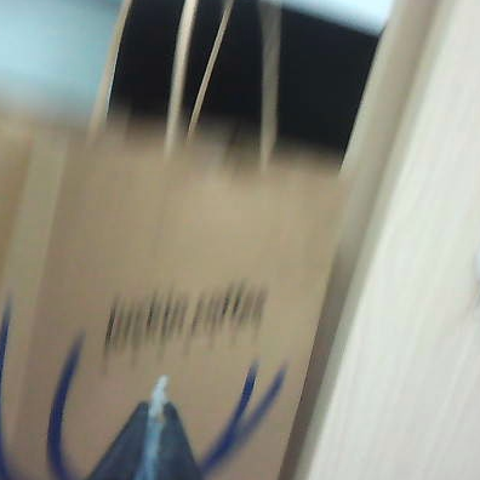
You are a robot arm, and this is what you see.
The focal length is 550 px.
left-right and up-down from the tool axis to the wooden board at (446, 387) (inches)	7 right, 9 down
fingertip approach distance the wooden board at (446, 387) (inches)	8
